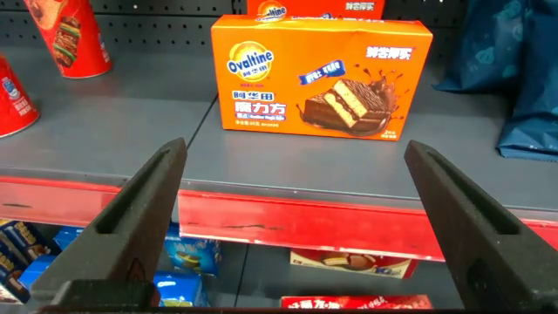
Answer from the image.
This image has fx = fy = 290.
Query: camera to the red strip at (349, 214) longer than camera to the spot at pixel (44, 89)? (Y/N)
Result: N.
